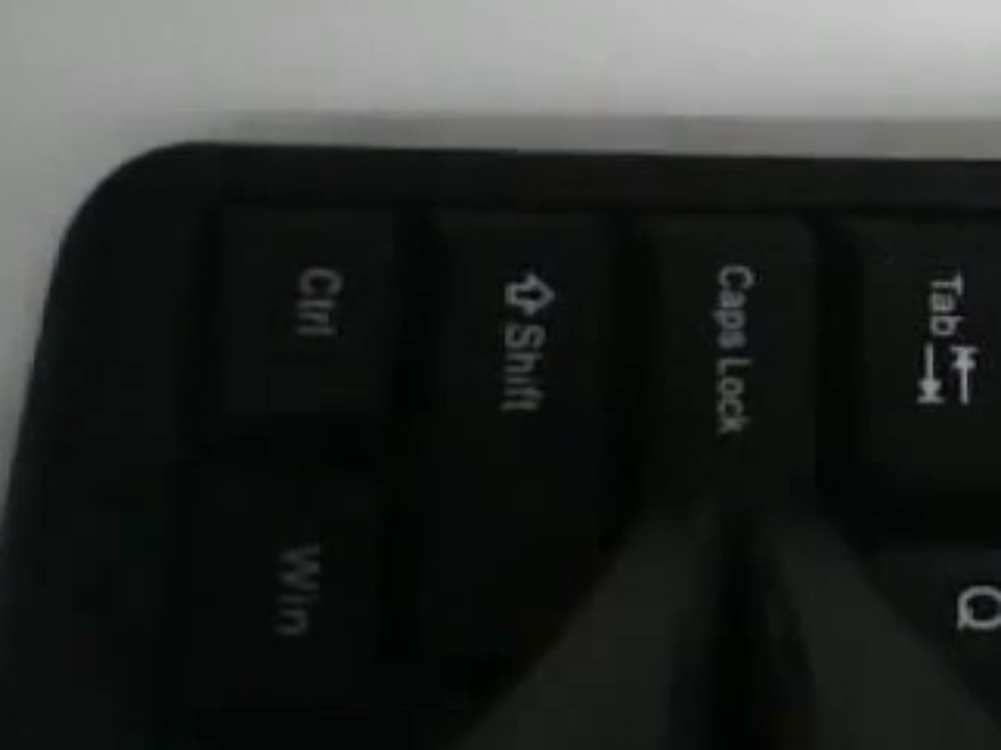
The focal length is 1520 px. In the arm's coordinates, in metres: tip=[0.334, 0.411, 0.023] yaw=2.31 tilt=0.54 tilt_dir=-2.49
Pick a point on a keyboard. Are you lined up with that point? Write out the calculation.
Keyboard: pixel (748, 376)
Going straight down, the gripper lands at: (704, 645)
Offset right in the image ≈ 0.002 m
Offset up in the image ≈ 0.025 m
Image right, in the arm's axes = (cos(yaw), sin(yaw)) = (cos(2.31), sin(2.31)) = (-0.674, 0.739)
Image up, in the arm's axes = (-sin(yaw), cos(yaw)) = (-0.739, -0.674)
Move = offset right * image right + offset up * image up = 0.002 * (-0.674, 0.739) + 0.025 * (-0.739, -0.674) = (-0.020, -0.015) m
Goal = tip + move = (0.334, 0.411) + (-0.020, -0.015) = (0.314, 0.396) m
Length of the move = sqrt((-0.020)^2 + (-0.015)^2) = 0.025 m
Lined up (within 0.02 m)? 0.025 >= 0.02, so no
